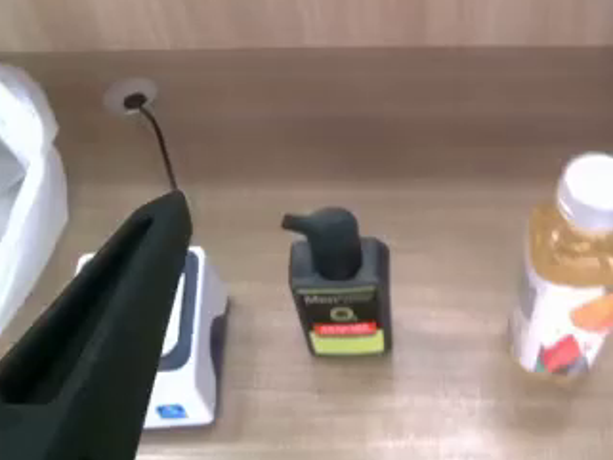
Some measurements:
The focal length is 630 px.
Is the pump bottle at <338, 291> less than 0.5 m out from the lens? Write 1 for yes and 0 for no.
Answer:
1
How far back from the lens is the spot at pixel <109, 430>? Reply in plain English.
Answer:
It's 0.091 m away.
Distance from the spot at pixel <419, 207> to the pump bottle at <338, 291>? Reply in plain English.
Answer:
Somewhere around 0.195 m.
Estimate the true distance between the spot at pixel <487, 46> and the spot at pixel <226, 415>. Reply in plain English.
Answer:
approx 0.512 m
